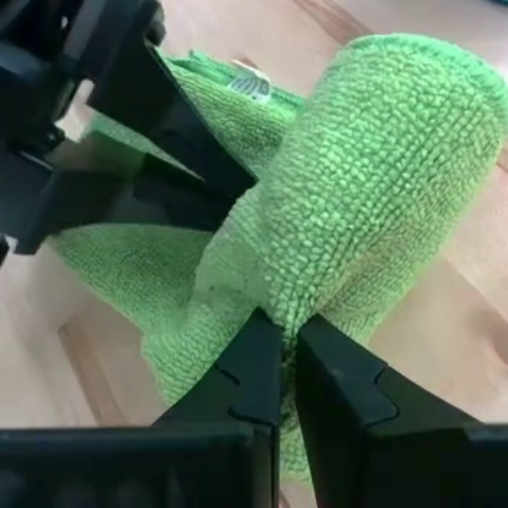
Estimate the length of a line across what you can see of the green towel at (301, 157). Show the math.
Physical span ≈ 9.7 cm
Edge pixels: (157, 380), (380, 37)
Apparent span = √((380 - 157)² + (380 - 37)²) = 409 px
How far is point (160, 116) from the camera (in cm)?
12.7
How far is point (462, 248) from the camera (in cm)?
14.9
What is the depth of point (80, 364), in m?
0.177
